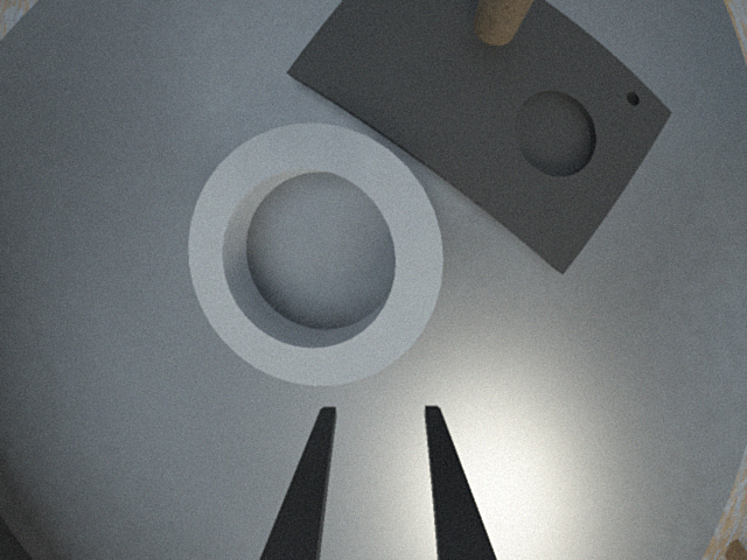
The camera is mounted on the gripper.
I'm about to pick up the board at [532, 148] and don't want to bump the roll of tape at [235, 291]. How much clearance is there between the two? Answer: 0.5 cm
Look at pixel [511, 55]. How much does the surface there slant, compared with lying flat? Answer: 0°
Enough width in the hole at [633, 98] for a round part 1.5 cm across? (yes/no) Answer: no
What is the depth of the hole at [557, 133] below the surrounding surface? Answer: 0.6 cm
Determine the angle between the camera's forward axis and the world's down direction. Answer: 15°
